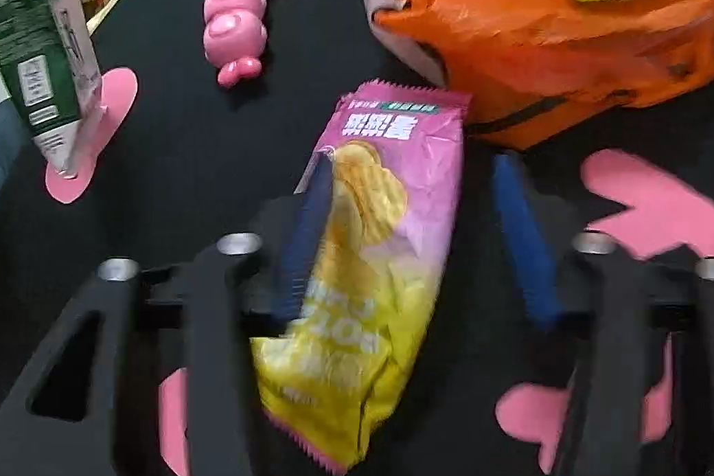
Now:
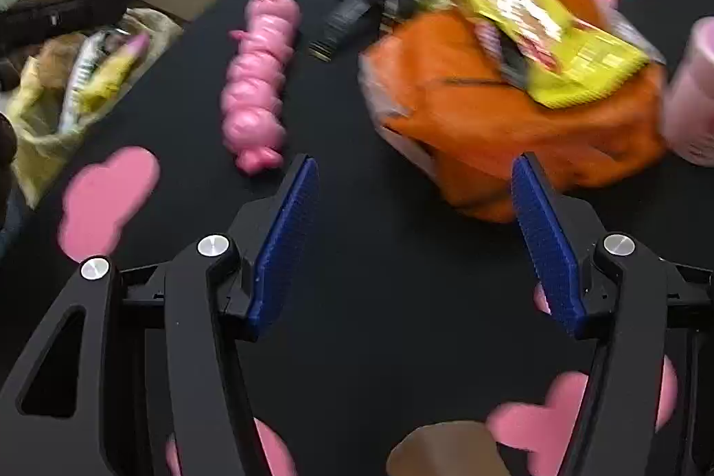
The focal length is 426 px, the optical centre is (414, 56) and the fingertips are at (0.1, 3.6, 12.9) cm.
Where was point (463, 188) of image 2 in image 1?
[475, 103]
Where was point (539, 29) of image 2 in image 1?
out of view
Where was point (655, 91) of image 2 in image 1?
out of view
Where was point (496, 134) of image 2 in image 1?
[519, 34]
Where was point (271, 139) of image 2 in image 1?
[251, 45]
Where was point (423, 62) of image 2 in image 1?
out of view
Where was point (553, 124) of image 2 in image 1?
[593, 24]
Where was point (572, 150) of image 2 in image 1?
[615, 59]
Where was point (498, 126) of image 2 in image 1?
[523, 25]
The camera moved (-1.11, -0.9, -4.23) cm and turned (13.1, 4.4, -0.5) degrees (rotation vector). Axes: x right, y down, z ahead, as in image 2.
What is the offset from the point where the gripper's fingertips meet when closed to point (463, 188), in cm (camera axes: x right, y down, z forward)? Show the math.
In image 1: (475, 103)
Lens distortion: too large to triangulate
Depth ~ 17.3 cm
Right of the camera ~ 2.1 cm
Down from the camera ~ 5.6 cm
From the fingertips = (right, down, depth) - fingertips = (2.1, 5.6, 17.3) - (0.1, 3.6, 12.9) = (2.0, 2.0, 4.4) cm
Is that point where the fingertips would close? no
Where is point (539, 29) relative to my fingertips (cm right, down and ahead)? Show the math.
In image 1: out of view, so can't triangulate
Depth ~ 19.9 cm
Right of the camera ~ 6.0 cm
Down from the camera ~ -1.3 cm
From the fingertips = (right, down, depth) - fingertips = (6.0, -1.3, 19.9) - (0.1, 3.6, 12.9) = (5.9, -4.9, 7.0) cm
Is that point where the fingertips would close? no
